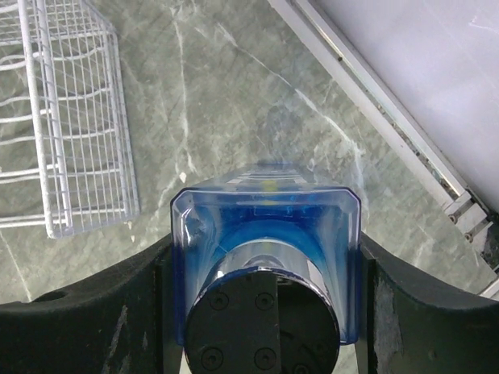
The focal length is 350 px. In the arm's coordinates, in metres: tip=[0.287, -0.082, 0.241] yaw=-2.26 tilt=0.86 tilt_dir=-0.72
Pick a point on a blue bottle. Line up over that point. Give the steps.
Blue bottle: at (264, 221)
Spot straight below the gripper: (272, 235)
Error right in the picture: about -0.003 m
Error up in the picture: about 0.009 m
Picture right, in the arm's axes = (cos(yaw), sin(yaw)) = (cos(-2.26), sin(-2.26)) = (-0.636, -0.772)
Picture up, in the arm's axes = (-sin(yaw), cos(yaw)) = (0.772, -0.636)
Move = error right * picture right + error up * picture up = -0.003 * (-0.636, -0.772) + 0.009 * (0.772, -0.636) = (0.009, -0.003) m
Goal = tip + move = (0.287, -0.082) + (0.009, -0.003) = (0.296, -0.085) m
Length of the move = sqrt(0.009^2 + (-0.003)^2) = 0.009 m
Lined up to begin with (within 0.02 m)? 0.009 < 0.02, so yes
